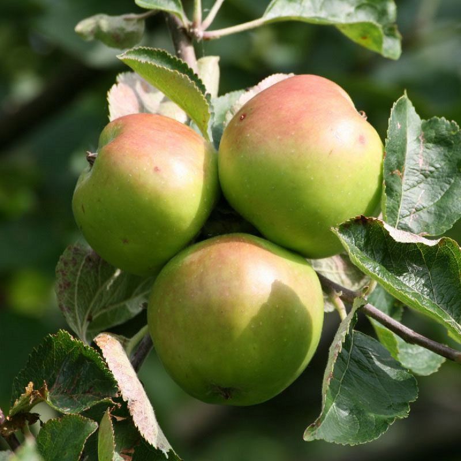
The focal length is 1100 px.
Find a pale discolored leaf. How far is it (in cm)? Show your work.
Pixel: (132, 393)
Edges: (102, 333), (165, 455)
Span in the image = sqrt((165 - 102)**2 + (455 - 333)**2) = 137 px
Real span ~ 5.5 cm
Depth = focal length * real span / span in the image = 1100 * 5.5 / 137 = 44.2 cm
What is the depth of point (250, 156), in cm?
45.0
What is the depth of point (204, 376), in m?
0.44
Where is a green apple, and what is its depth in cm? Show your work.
Pixel: (301, 163)
Edges: (287, 78), (317, 256)
Span in the image = sqrt((317 - 287)**2 + (256 - 78)**2) = 181 px
Real span ~ 7.4 cm
Depth = focal length * real span / span in the image = 1100 * 7.4 / 181 = 45.0 cm
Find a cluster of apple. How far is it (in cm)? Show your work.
Pixel: (234, 278)
Edges: (176, 381), (294, 77)
Span in the image = sqrt((294 - 176)**2 + (381 - 77)**2) = 326 px
Real span ~ 13.3 cm
Depth = focal length * real span / span in the image = 1100 * 13.3 / 326 = 44.9 cm
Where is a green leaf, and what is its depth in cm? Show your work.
Pixel: (361, 389)
Edges: (350, 444), (362, 302)
Span in the image = sqrt((362 - 350)**2 + (444 - 302)**2) = 143 px
Real span ~ 5.8 cm
Depth = focal length * real span / span in the image = 1100 * 5.8 / 143 = 44.6 cm
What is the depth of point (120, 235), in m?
0.45
